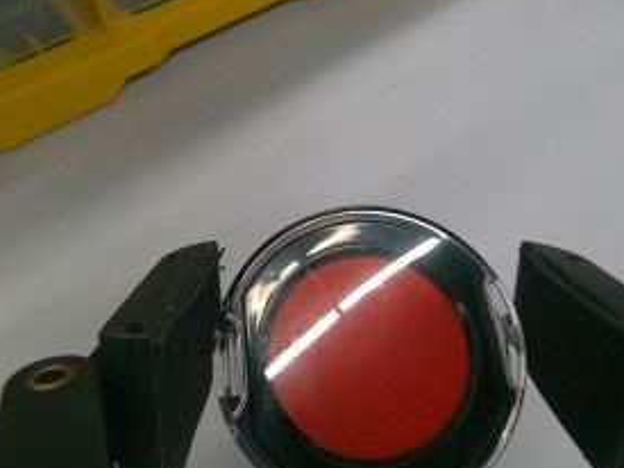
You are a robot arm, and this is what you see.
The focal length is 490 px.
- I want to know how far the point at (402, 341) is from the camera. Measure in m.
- Around 0.083 m
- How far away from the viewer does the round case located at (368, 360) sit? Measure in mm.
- Around 82 mm
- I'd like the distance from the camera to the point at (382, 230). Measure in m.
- Around 0.091 m
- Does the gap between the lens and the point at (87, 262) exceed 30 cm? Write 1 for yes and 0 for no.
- 0
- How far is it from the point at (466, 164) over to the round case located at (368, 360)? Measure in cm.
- Around 15.1 cm
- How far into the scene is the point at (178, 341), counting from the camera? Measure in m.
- Around 0.072 m
